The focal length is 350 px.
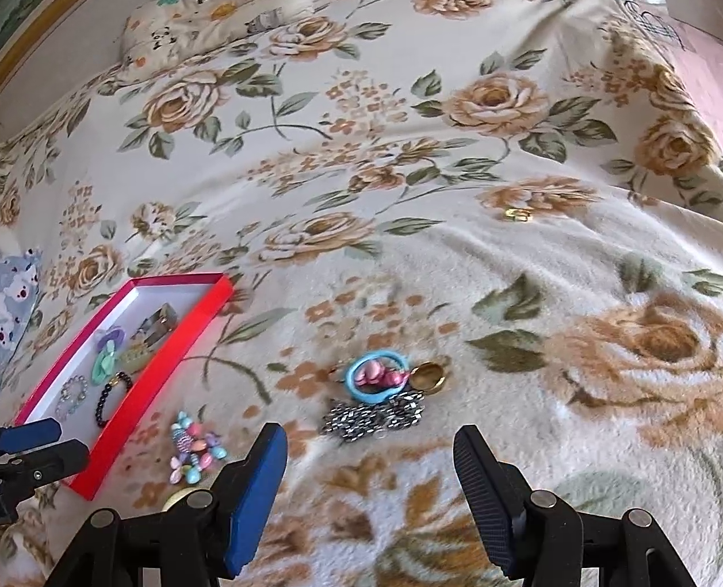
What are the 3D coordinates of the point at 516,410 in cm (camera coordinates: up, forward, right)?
(-6.3, 17.4, 8.6)

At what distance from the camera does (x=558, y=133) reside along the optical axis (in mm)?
481

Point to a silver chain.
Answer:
[372,419]

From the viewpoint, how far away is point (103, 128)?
534mm

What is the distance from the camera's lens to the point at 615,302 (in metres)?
0.22

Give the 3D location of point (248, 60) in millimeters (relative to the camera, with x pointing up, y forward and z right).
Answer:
(451, 544, -212)

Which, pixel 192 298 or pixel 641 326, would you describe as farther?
pixel 192 298

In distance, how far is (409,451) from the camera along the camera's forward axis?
0.17m

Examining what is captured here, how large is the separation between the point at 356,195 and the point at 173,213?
377mm

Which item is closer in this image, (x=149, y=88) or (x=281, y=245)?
(x=281, y=245)

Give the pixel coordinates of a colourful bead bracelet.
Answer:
(196,451)

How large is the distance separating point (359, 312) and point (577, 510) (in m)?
0.22

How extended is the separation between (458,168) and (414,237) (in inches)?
8.11

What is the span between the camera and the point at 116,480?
0.21 meters

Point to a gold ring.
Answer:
(429,377)

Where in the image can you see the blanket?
(533, 290)

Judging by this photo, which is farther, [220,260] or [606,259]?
[220,260]

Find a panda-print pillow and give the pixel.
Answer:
(222,2)

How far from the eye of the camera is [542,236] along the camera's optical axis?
0.30 metres

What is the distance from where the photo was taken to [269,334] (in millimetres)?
305

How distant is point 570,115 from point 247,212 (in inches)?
22.54

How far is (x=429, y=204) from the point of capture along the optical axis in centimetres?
41.5

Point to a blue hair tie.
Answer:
[378, 379]
